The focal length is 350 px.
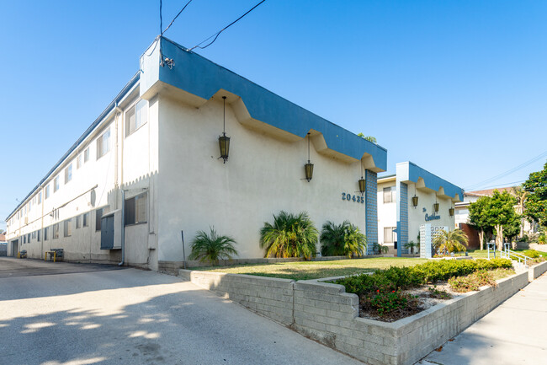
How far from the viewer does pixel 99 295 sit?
264 inches

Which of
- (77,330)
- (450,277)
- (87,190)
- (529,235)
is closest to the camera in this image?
(77,330)

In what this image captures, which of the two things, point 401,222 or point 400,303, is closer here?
point 400,303

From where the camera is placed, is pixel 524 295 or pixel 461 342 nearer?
pixel 461 342

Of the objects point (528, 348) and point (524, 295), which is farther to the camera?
point (524, 295)

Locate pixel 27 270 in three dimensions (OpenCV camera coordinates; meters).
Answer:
(-7.94, 2.82, 11.42)

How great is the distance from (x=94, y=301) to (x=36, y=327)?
139 centimetres

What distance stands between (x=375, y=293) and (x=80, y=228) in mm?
16110

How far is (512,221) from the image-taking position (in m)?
30.3

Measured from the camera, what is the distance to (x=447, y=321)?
225 inches

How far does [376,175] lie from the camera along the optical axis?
20.4 m

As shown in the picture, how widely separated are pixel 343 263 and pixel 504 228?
85.9 ft

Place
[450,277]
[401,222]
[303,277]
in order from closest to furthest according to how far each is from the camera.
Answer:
[303,277], [450,277], [401,222]

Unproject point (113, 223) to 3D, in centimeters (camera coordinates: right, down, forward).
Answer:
(-575, 148, 1270)

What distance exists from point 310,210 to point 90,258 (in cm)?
979

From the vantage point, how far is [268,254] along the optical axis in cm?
1271

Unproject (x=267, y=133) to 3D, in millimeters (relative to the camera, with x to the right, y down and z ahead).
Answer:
(-242, -1871, 13562)

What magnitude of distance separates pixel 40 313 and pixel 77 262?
12434 mm

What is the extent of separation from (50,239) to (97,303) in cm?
2110

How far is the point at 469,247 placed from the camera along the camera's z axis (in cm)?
3609

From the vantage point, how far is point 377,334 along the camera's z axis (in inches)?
178

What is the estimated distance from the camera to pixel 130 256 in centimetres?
1141

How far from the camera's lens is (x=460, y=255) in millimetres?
17469
